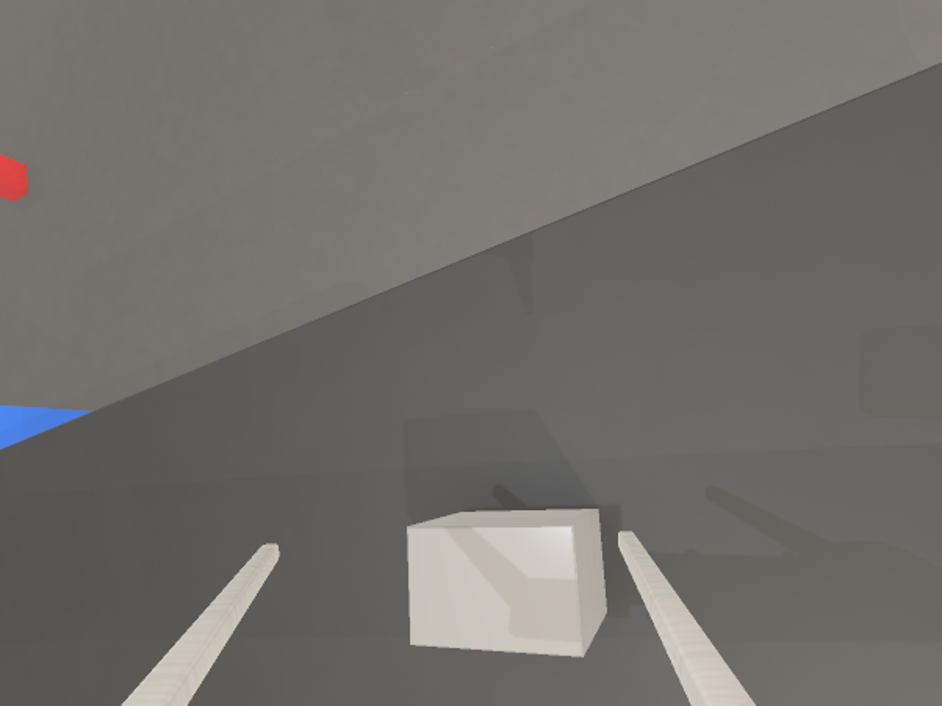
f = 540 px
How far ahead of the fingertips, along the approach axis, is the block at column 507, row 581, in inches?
Approximately 2.1 in.

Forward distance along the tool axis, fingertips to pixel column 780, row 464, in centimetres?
Approximately 8.5 cm.

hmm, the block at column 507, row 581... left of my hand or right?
Right.

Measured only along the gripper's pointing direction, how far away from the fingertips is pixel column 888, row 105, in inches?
Approximately 5.0 in.

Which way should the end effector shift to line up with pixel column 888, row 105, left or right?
Right.

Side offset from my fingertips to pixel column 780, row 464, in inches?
Right: 5.7 in.

